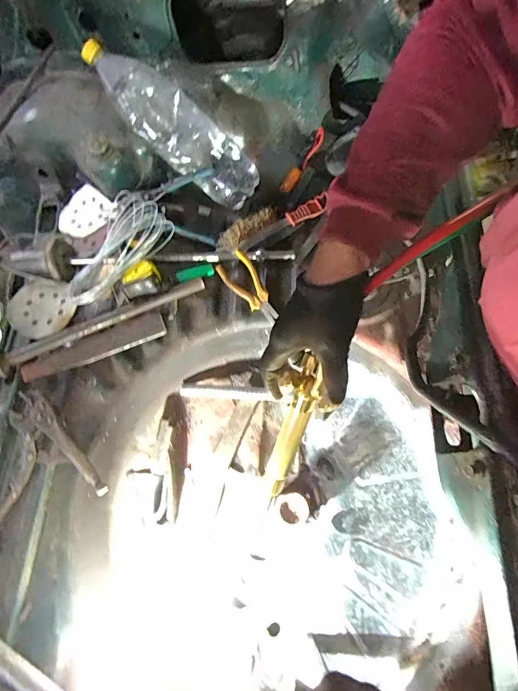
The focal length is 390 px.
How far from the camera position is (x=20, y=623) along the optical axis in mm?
551

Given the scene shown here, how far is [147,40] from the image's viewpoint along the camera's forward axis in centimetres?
67.0

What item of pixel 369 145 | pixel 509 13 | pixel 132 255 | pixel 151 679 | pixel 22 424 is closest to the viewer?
pixel 509 13

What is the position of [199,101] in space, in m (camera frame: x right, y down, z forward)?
(-0.112, -0.461, 0.730)

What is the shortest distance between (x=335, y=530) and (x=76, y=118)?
34.42 inches

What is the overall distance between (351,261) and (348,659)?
61.5 cm

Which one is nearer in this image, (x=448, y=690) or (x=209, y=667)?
(x=448, y=690)

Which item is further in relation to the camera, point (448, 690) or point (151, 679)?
point (151, 679)

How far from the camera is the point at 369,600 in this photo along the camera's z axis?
63.8 centimetres

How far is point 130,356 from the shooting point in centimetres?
67.6

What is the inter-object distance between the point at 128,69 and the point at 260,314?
46.8cm

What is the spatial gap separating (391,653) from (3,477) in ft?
2.19

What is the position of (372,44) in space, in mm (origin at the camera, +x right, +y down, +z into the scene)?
(186, -496, 635)

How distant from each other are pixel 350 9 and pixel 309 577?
94.1cm

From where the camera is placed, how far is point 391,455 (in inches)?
27.99

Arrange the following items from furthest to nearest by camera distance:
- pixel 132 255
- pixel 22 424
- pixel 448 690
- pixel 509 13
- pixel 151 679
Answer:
1. pixel 132 255
2. pixel 22 424
3. pixel 151 679
4. pixel 448 690
5. pixel 509 13

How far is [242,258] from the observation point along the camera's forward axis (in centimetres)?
70.3

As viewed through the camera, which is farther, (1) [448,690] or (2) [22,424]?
(2) [22,424]

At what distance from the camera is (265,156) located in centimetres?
79.4

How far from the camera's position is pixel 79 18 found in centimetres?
64.5

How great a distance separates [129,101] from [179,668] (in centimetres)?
91.5

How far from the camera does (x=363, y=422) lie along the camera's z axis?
2.418ft

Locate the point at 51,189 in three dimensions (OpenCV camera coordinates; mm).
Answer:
(-429, -323, 798)
